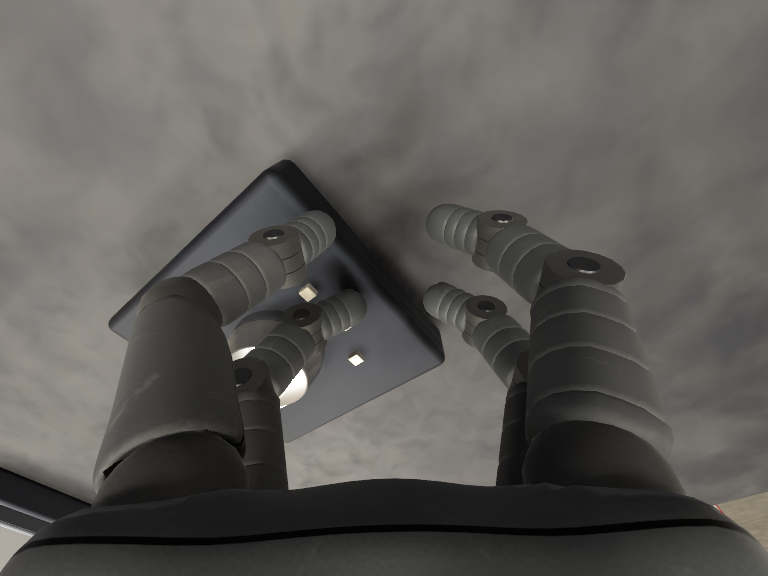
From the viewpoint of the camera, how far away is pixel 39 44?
0.126 meters

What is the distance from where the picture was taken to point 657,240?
16.4 centimetres

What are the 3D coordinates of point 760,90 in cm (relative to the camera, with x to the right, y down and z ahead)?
(15.4, -8.1, 12.9)

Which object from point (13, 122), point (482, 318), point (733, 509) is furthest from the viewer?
point (733, 509)

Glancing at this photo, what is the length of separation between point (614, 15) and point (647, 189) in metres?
0.075

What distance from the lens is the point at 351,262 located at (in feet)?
0.463

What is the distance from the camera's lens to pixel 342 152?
144 mm

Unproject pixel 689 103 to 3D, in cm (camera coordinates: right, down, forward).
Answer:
(12.8, -7.7, 13.2)

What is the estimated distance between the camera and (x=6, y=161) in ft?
0.489

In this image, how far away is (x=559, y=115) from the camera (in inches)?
5.32

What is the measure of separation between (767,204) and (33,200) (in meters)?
0.362

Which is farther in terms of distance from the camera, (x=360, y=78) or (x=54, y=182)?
(x=54, y=182)

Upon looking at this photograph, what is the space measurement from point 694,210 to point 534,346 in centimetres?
16.1

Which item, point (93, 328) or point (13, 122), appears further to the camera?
point (93, 328)

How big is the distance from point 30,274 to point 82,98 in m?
0.114

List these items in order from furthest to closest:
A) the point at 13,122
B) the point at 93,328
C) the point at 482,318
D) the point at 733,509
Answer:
the point at 733,509, the point at 93,328, the point at 13,122, the point at 482,318

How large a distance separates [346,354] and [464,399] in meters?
0.110

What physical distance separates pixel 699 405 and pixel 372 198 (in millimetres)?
278

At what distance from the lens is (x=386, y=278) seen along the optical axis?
0.531ft

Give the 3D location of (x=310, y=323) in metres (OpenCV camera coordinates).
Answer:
(-0.028, 0.014, 0.121)

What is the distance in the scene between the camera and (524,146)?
5.58 inches

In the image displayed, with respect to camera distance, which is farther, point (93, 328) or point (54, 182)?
point (93, 328)

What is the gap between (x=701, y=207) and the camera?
0.155 meters
